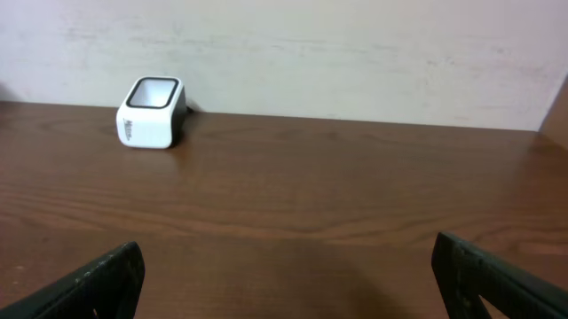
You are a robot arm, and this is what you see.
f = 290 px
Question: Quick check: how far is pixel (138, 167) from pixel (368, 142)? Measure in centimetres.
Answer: Roughly 38.9 centimetres.

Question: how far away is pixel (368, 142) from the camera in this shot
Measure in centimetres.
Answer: Roughly 53.0 centimetres.

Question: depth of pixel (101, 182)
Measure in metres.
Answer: Roughly 0.388 metres.

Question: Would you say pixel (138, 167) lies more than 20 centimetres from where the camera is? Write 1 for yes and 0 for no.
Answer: 1

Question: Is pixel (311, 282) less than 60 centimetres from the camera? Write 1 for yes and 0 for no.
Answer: 1

